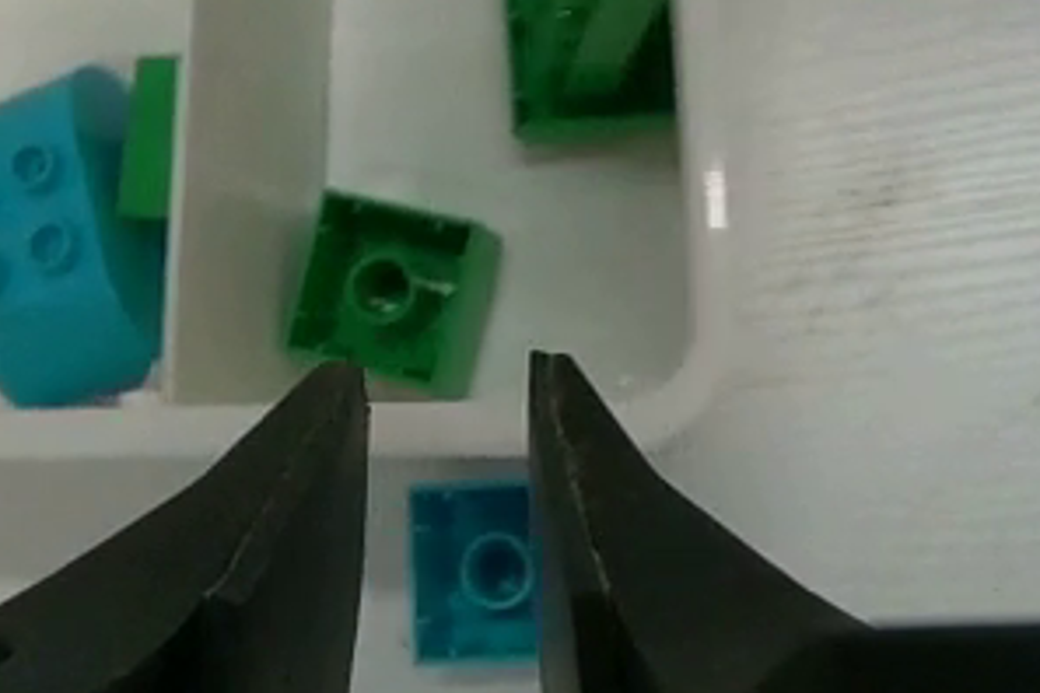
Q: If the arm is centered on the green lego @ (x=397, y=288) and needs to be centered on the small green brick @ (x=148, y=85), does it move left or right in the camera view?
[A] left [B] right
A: [A] left
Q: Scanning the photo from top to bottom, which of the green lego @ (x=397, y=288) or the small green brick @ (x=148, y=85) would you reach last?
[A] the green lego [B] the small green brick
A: [A] the green lego
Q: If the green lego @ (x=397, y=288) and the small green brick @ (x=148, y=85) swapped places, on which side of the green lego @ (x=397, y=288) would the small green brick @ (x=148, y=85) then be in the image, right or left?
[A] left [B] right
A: [B] right
